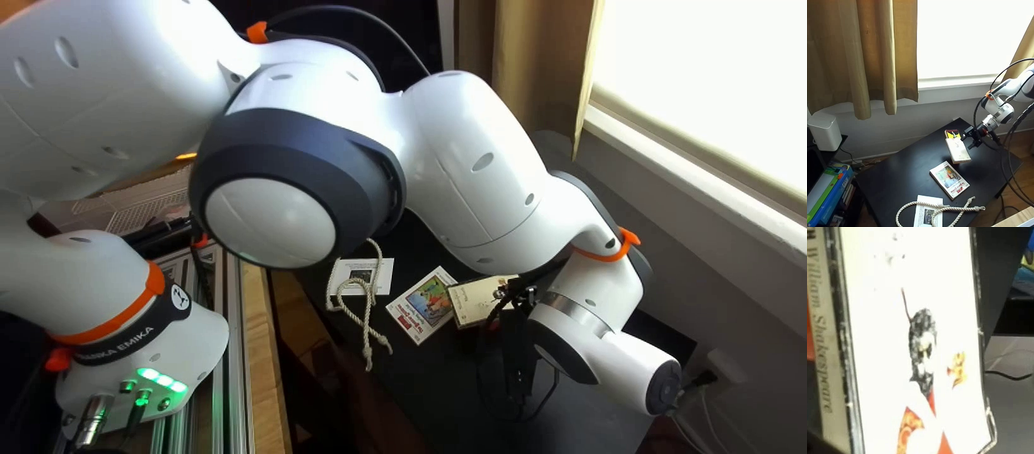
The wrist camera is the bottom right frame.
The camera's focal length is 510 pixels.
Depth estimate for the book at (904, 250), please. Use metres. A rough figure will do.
0.20
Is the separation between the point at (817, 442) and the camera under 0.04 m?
No
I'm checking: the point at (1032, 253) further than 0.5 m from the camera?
Yes
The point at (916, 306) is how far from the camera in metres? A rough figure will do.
0.21
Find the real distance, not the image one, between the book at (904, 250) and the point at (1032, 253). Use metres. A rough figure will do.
0.73
